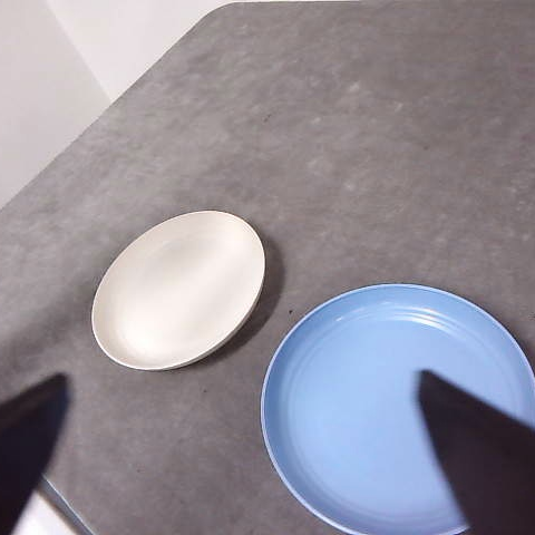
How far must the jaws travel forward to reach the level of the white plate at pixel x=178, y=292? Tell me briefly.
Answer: 390 mm ahead.
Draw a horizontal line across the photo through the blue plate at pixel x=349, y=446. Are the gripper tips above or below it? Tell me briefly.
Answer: The gripper tips appear above the blue plate at pixel x=349, y=446 in the photo.
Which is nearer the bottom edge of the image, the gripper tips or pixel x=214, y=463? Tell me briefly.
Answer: Pixel x=214, y=463 is nearer the bottom of the image than the gripper tips.
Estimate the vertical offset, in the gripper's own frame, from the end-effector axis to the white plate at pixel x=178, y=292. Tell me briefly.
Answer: You'd move 151 mm down.
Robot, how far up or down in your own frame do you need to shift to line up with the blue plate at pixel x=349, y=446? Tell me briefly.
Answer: Just 193 mm down.
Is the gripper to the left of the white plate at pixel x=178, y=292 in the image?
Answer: Nope
